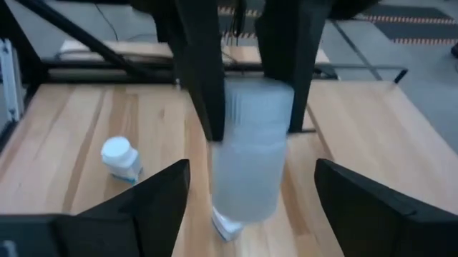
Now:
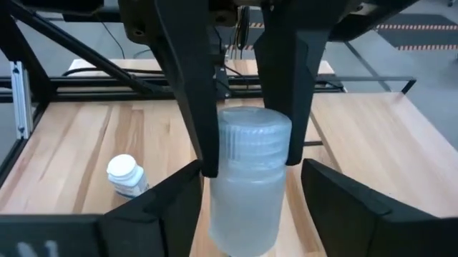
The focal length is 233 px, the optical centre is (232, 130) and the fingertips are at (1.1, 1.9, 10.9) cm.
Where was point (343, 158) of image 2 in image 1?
[335, 146]
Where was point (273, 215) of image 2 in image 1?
[272, 184]
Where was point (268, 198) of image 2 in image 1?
[270, 165]
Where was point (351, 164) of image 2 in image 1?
[343, 152]
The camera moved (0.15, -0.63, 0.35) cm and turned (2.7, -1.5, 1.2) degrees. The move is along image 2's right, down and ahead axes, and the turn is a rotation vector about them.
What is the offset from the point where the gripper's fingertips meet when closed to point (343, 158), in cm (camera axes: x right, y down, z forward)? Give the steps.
Match in image 1: (335, 146)
Lens distortion: small
Corrected for the turn = (335, 146) rotated by (-2.7, 1.5, -1.2) degrees = (343, 155)
Disparity in y = 155 - 158 = -3 px, too small to triangulate
Depth ≈ 31.9 cm
Right of the camera = (x - centre x) × depth / focal length = (343 - 232) × 31.9 / 233 = 15.2 cm
Down from the camera = (y - centre y) × depth / focal length = (158 - 130) × 31.9 / 233 = 3.8 cm
Offset = (right, down, depth) - fingertips = (15.2, 3.8, 31.9) - (1.1, 1.9, 10.9) = (14.1, 1.9, 21.0) cm
Between the fingers? no
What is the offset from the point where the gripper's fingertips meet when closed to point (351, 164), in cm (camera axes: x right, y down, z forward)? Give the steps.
Match in image 1: (343, 152)
Lens distortion: small
Corrected for the turn = (343, 152) rotated by (-2.7, 1.5, -1.2) degrees = (352, 161)
Disparity in y = 161 - 164 = -3 px, too small to triangulate
Depth ≈ 31.3 cm
Right of the camera ≈ 16.2 cm
Down from the camera ≈ 4.7 cm
Offset = (right, down, depth) - fingertips = (16.2, 4.7, 31.3) - (1.1, 1.9, 10.9) = (15.1, 2.8, 20.4) cm
Between the fingers? no
